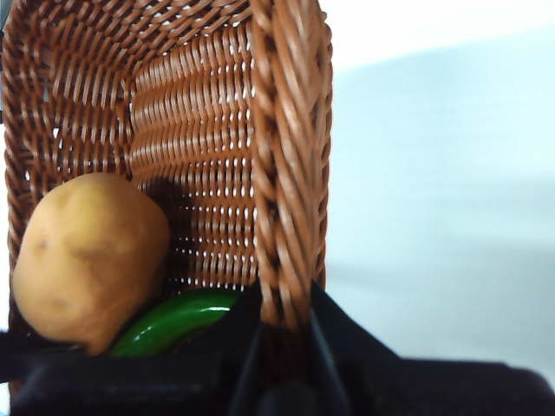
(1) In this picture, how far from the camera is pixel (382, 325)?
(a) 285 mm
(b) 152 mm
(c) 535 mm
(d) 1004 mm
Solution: a
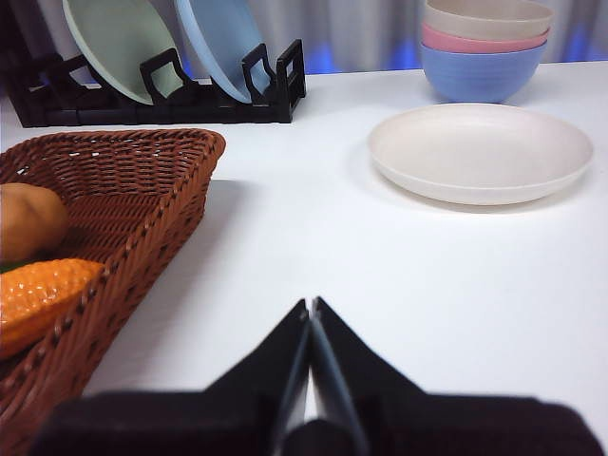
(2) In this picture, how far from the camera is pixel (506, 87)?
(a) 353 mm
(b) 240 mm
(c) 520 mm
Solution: c
